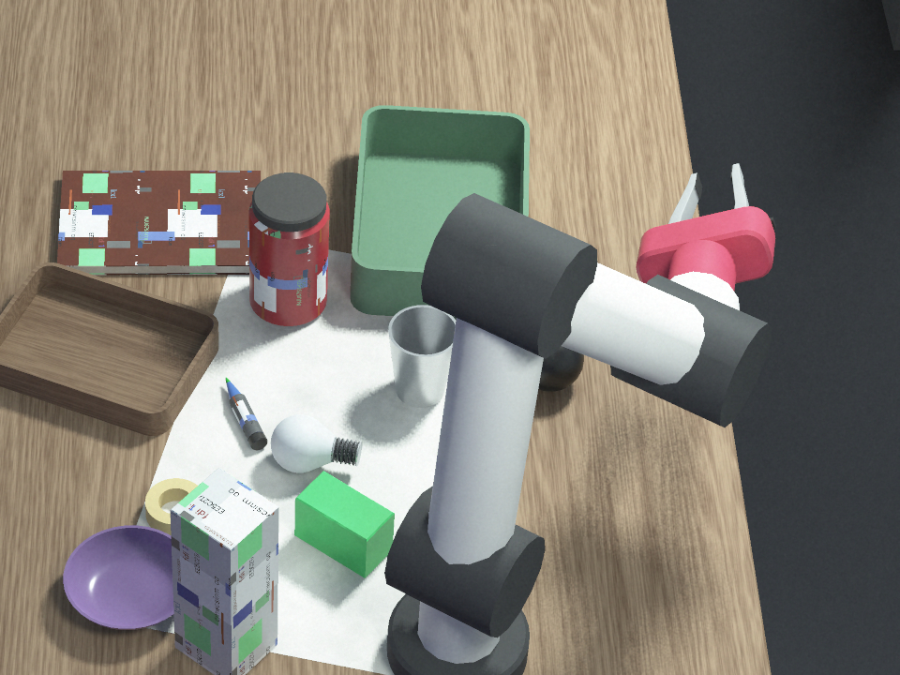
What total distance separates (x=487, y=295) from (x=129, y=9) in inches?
43.14

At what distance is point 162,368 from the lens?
2703mm

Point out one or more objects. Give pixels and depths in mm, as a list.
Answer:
- cup [421, 353]: 2703 mm
- marker [246, 417]: 2645 mm

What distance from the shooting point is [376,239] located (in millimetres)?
2845

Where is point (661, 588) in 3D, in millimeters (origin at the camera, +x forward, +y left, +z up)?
(2548, -200, -237)

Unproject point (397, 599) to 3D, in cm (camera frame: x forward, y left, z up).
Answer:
(252.2, 5.0, -24.5)

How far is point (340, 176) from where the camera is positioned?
2913 mm

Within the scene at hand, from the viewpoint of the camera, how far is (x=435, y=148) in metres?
2.932

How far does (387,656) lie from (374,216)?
58.2 centimetres

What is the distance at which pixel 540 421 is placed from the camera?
105.71 inches

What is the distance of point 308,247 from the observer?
8.774 feet

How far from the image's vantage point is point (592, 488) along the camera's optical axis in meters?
2.628

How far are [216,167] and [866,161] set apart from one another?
173.5cm

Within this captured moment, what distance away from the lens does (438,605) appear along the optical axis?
2364 mm

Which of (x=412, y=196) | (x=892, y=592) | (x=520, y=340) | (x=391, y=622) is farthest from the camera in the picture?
(x=892, y=592)

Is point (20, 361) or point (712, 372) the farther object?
point (20, 361)

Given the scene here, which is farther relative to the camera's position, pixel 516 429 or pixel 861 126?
pixel 861 126

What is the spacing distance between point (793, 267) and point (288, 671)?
1913mm
